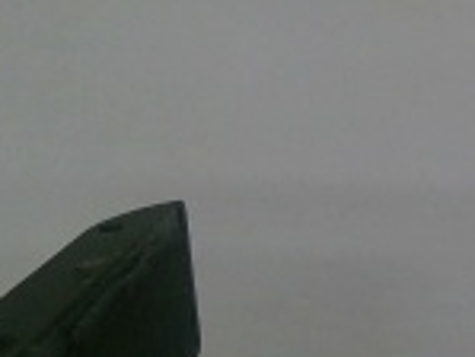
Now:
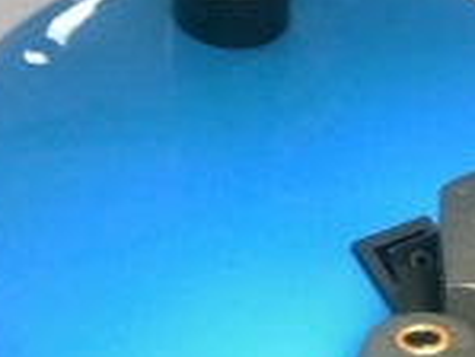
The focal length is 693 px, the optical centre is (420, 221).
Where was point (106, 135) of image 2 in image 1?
out of view
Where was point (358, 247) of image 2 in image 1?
out of view
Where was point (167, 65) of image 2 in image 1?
out of view
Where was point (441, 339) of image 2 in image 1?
out of view
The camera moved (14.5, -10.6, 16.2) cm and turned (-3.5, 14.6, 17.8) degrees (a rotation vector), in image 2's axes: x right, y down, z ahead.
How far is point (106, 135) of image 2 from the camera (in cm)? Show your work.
In image 1: out of view, so can't triangulate
Depth by eye ≈ 11.9 cm
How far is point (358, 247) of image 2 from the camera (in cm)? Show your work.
In image 1: out of view, so can't triangulate
Depth by eye ≈ 11.2 cm
